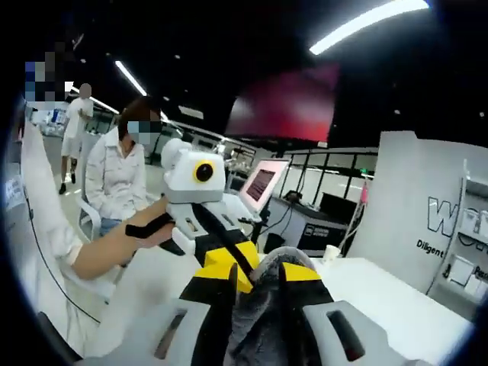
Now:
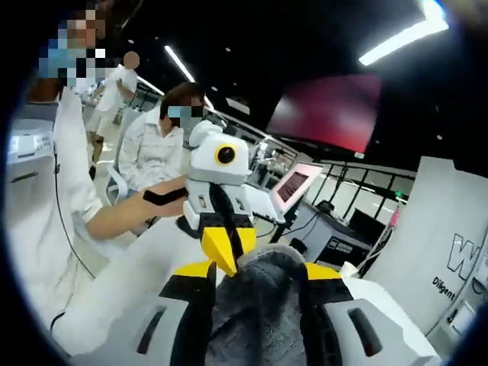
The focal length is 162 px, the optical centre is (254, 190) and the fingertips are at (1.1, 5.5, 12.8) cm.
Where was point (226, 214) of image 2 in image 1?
[220, 233]
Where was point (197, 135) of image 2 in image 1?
[169, 155]
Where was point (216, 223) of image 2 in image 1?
[215, 244]
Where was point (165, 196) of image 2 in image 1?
[148, 226]
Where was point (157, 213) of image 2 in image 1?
[143, 244]
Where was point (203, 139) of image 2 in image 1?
[177, 159]
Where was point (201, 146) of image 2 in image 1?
[177, 167]
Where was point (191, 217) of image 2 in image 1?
[183, 243]
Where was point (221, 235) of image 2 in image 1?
[225, 256]
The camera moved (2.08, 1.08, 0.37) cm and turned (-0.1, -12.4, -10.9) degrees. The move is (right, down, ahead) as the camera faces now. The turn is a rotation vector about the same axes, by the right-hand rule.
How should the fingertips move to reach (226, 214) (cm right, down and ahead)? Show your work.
Same point in image 1: (220, 233)
Lens distortion: too large to triangulate
Depth ≈ 18.5 cm
Right of the camera = (x − centre x) × depth ÷ focal length = (226 − 254) × 18.5 ÷ 162 = -3.2 cm
Down from the camera = (y − centre y) × depth ÷ focal length = (214 − 190) × 18.5 ÷ 162 = 2.7 cm
From the fingertips = (right, down, depth) − fingertips = (-3.2, 2.7, 18.5) − (1.1, 5.5, 12.8) = (-4.3, -2.8, 5.7) cm
Would the fingertips close on that exact spot? no
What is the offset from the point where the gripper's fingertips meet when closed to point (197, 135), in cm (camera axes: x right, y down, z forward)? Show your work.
Same point in image 1: (169, 155)
Lens distortion: too large to triangulate
Depth ≈ 20.0 cm
Right of the camera ≈ -7.6 cm
Down from the camera ≈ -7.5 cm
From the fingertips = (right, down, depth) − fingertips = (-7.6, -7.5, 20.0) − (1.1, 5.5, 12.8) = (-8.7, -13.0, 7.2) cm
Would the fingertips close on that exact spot? no
